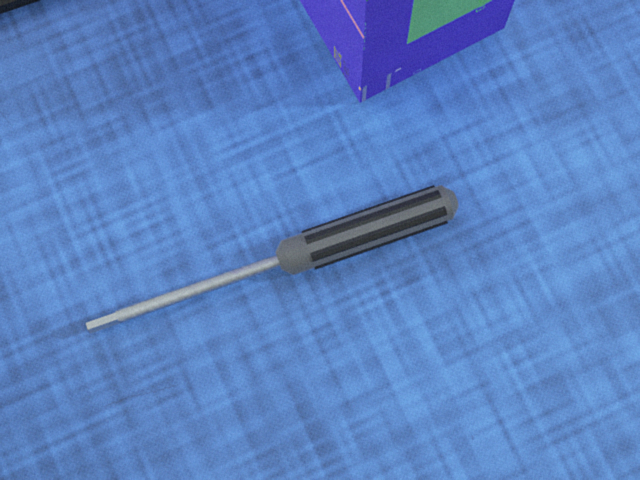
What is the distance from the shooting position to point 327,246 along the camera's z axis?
0.31m

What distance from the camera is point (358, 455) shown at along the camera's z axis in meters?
0.30

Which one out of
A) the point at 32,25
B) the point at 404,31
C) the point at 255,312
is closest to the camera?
the point at 404,31

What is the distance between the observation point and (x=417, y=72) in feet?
1.09

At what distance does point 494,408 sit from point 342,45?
0.12 m

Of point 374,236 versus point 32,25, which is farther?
point 32,25

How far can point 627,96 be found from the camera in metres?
0.33

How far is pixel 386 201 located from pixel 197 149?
0.215ft

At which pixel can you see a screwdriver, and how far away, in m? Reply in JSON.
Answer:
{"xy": [316, 247], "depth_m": 0.308}

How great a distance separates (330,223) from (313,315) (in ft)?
0.10

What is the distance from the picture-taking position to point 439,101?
33.1cm

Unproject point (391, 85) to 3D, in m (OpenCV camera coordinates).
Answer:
(0.024, -0.051, 0.330)

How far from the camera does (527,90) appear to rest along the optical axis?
33.1cm

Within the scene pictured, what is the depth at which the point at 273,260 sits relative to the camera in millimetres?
310

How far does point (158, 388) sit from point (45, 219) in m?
0.07

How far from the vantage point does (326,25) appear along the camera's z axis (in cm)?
31.9

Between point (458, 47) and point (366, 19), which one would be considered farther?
point (458, 47)

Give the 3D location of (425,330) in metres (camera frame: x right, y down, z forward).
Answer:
(0.033, 0.029, 0.313)
